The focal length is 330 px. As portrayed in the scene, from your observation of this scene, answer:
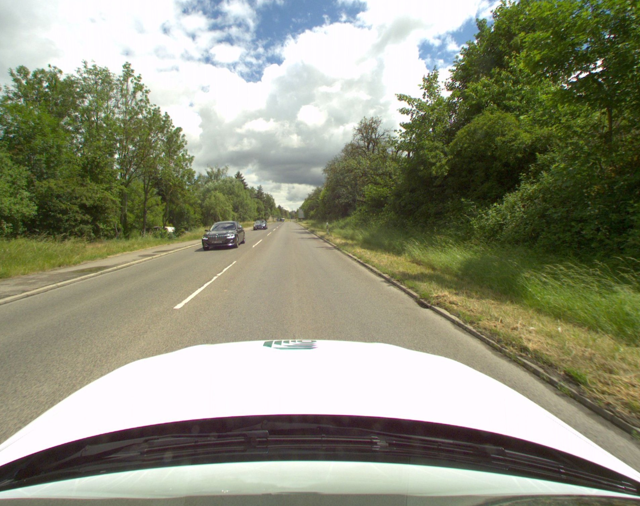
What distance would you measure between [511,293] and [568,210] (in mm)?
4336

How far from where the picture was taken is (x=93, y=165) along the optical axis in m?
18.7

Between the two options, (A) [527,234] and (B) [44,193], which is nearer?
(A) [527,234]

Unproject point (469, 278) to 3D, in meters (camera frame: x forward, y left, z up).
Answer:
(8.34, -3.49, -0.56)

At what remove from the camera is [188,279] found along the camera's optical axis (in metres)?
8.32

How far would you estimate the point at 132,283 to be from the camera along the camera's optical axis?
8.10 meters

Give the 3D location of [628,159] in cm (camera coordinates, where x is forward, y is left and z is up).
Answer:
(863, -744, 230)

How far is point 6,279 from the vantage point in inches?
344

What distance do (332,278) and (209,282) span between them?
10.1ft

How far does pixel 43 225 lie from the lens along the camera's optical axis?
16.6 meters

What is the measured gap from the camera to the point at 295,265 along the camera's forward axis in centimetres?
1054

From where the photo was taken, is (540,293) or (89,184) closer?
(540,293)

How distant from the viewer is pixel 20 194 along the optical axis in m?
14.2

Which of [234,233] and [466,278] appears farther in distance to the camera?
[234,233]

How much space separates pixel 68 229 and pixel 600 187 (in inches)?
888

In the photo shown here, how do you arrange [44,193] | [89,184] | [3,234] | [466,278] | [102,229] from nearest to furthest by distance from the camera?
[466,278], [3,234], [44,193], [89,184], [102,229]

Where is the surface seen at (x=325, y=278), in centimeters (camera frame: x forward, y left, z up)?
(842, -9, -62)

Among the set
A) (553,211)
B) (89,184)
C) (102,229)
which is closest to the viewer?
(553,211)

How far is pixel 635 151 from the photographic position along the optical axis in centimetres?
787

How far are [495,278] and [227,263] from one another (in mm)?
7727

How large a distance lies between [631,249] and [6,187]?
20189 millimetres

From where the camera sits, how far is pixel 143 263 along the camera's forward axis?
12.7 meters

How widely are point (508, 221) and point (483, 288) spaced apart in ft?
12.3
